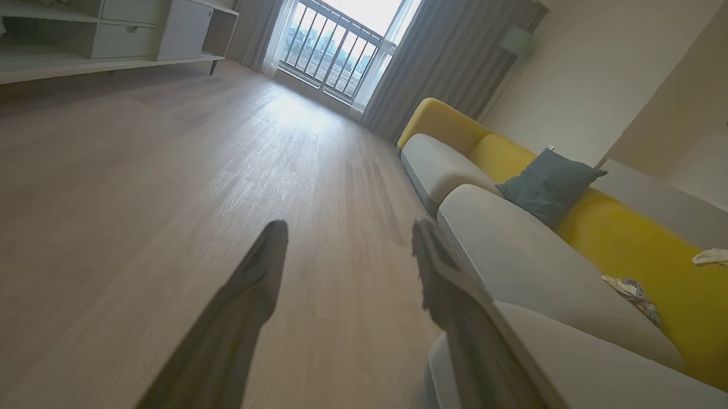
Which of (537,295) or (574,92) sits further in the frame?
(574,92)

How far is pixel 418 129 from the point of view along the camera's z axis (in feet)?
9.414

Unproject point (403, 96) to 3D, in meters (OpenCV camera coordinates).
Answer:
(0.431, -1.200, 3.468)

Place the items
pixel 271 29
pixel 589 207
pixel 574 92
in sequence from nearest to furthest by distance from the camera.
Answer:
pixel 589 207 → pixel 574 92 → pixel 271 29

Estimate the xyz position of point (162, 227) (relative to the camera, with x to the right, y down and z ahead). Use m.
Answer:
(-0.555, 0.063, 0.860)

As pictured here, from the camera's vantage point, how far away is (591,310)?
3.109 feet

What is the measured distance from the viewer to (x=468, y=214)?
62.78 inches

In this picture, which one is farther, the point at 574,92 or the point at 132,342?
the point at 574,92

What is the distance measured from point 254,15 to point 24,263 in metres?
3.064

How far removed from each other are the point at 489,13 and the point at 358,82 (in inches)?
59.42

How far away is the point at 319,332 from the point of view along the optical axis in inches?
32.74

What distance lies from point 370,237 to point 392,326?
0.467m

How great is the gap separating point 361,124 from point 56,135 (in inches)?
112.30

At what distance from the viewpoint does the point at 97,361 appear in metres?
0.534

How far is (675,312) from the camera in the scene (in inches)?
45.00

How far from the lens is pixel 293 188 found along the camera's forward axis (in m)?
1.430

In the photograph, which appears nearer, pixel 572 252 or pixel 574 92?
pixel 572 252

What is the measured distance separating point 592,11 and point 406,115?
1880 millimetres

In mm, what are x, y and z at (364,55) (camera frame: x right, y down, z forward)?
(-4, -1641, 3417)

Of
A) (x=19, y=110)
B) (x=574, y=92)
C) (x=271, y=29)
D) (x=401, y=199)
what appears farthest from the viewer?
(x=271, y=29)

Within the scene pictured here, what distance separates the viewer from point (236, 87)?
2353 mm

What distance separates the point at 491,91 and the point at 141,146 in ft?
11.248

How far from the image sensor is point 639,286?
120.9cm
